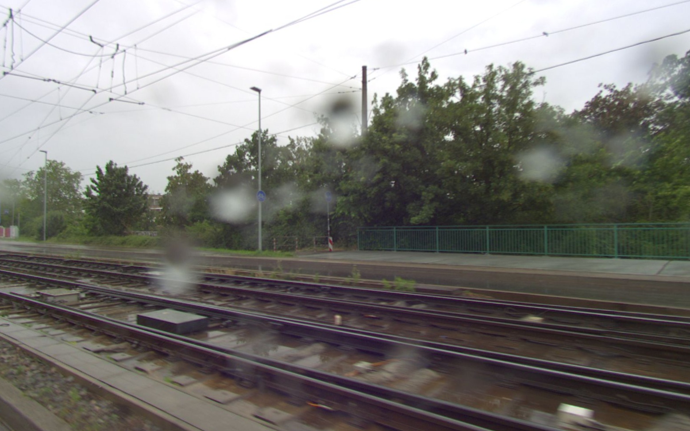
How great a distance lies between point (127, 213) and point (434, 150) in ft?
78.0

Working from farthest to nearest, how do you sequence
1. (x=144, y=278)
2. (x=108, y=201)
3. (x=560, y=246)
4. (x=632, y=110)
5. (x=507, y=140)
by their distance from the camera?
(x=632, y=110) > (x=108, y=201) > (x=560, y=246) > (x=507, y=140) > (x=144, y=278)

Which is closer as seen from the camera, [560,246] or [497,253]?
[497,253]

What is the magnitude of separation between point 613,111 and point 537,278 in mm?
25543

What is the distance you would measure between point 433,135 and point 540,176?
7.64 m

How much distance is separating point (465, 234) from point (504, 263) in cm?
590

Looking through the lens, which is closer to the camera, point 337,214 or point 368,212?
point 368,212

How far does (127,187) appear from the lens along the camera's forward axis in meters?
34.1

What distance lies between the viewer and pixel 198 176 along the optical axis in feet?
156

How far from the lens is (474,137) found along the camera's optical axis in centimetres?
2226

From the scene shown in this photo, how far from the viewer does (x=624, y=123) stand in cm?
3067

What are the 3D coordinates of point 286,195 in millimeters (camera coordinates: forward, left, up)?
(33447, 4521, 1506)

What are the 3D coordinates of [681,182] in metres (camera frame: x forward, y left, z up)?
(24.69, -17.46, 1.64)

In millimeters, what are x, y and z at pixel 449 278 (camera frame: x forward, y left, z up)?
(13505, -3111, -1822)

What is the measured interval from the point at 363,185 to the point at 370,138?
7.48 ft

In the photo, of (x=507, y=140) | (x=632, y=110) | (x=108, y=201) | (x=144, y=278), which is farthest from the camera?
(x=632, y=110)

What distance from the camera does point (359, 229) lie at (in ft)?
86.3

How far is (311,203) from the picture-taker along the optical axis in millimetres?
26590

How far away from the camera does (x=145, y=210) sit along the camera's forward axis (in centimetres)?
3459

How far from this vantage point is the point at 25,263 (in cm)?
1885

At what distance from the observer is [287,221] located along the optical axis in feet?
99.7

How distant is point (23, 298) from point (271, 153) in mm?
27445

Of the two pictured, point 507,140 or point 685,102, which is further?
point 685,102
